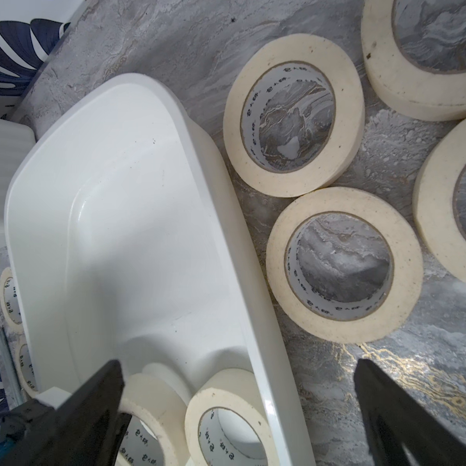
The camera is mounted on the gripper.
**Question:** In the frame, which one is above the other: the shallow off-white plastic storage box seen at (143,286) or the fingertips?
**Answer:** The shallow off-white plastic storage box seen at (143,286).

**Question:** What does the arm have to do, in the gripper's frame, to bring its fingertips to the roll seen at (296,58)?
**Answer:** Right: 0.041 metres, up: 0.106 metres and forward: 0.175 metres.

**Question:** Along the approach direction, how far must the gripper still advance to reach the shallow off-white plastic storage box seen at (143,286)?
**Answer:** About 0.216 metres.

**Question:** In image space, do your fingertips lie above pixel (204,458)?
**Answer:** Yes.

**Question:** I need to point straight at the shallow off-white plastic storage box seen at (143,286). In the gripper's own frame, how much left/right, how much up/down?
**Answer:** Left: 0.134 metres and down: 0.134 metres.

